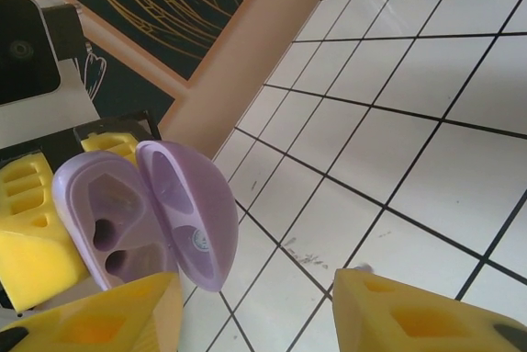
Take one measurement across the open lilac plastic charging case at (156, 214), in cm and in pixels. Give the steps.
True span: about 5.0 cm
Opposite edges: (58, 213), (235, 216)
Span in the image = sqrt((235 - 58)^2 + (216 - 213)^2) = 177 px
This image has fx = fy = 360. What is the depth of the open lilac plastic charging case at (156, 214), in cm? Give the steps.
Depth = focal length * true span / span in the image = 360 * 5.0 / 177 = 10.2 cm
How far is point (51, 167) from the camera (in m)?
0.15
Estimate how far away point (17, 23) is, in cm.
14.3
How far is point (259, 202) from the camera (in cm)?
51.1
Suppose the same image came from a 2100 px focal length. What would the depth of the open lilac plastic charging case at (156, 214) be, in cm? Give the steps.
Depth = focal length * true span / span in the image = 2100 * 5.0 / 177 = 59.3 cm
